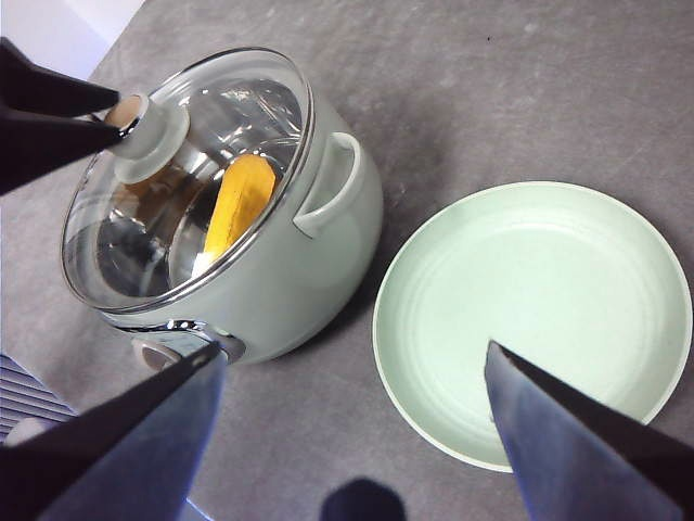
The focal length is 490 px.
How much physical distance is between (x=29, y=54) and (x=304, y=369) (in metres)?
0.86

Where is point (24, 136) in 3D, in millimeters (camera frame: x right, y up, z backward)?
(-194, 72, -288)

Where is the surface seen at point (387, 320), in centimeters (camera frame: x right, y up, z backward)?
(2.4, -4.7, -37.0)

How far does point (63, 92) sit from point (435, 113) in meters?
0.31

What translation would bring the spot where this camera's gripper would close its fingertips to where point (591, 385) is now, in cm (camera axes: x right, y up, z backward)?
(14.4, -5.2, -16.7)

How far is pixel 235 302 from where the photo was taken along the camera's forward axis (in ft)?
1.08

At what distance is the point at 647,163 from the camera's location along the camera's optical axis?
0.35 meters

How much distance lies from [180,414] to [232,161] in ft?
1.38

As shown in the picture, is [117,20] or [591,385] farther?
[117,20]

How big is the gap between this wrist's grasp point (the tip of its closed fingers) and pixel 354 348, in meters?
0.27

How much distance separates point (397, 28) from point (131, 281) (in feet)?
1.31

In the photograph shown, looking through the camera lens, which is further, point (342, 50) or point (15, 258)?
point (15, 258)

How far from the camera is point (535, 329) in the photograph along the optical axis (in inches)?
13.06

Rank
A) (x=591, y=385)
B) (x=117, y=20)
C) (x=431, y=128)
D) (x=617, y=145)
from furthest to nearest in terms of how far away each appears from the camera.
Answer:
(x=117, y=20)
(x=431, y=128)
(x=617, y=145)
(x=591, y=385)

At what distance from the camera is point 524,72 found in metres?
0.45

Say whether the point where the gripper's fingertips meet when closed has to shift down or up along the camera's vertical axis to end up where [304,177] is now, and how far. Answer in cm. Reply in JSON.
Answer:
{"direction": "up", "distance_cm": 8.0}

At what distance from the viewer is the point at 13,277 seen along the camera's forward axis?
0.71 metres

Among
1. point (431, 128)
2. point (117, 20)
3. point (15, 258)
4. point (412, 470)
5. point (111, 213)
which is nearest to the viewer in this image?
point (412, 470)

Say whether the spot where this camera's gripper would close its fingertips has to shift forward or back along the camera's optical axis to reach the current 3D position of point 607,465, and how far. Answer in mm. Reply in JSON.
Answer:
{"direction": "back", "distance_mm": 63}

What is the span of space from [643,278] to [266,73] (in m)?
0.32

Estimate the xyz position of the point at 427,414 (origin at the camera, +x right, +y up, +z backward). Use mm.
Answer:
(49, -105, -330)

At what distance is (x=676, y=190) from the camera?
1.100ft

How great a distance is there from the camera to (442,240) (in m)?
0.39

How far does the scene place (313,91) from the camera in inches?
13.97

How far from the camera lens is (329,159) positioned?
0.34 meters

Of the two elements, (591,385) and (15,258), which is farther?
(15,258)

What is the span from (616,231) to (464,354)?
13.0cm
